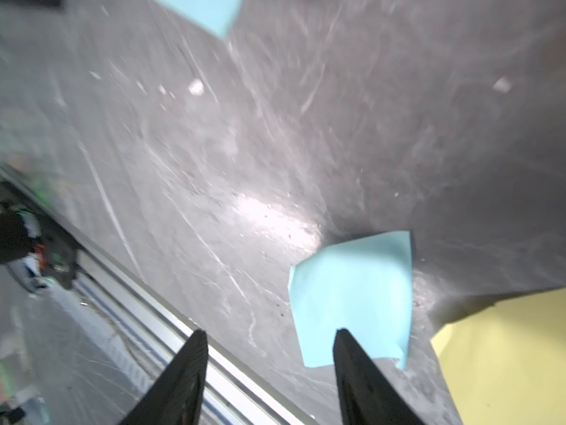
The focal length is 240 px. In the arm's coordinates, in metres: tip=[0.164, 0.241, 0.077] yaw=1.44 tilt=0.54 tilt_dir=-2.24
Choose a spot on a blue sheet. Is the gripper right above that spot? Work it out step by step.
Blue sheet: at (350, 285)
Going straight down, the gripper lands at: (310, 276)
Error right in the image ≈ 0.023 m
Error up in the image ≈ -0.002 m
Image right, in the arm's axes = (cos(yaw), sin(yaw)) = (cos(1.44), sin(1.44)) = (0.130, 0.991)
Image up, in the arm's axes = (-sin(yaw), cos(yaw)) = (-0.991, 0.130)
Move = error right * image right + error up * image up = 0.023 * (0.130, 0.991) + (-0.002) * (-0.991, 0.130) = (0.005, 0.023) m
Goal = tip + move = (0.164, 0.241) + (0.005, 0.023) = (0.169, 0.264) m
Distance to move = sqrt(0.005^2 + 0.023^2) = 0.024 m
Lined up (within 0.02 m)? 0.024 >= 0.02, so no
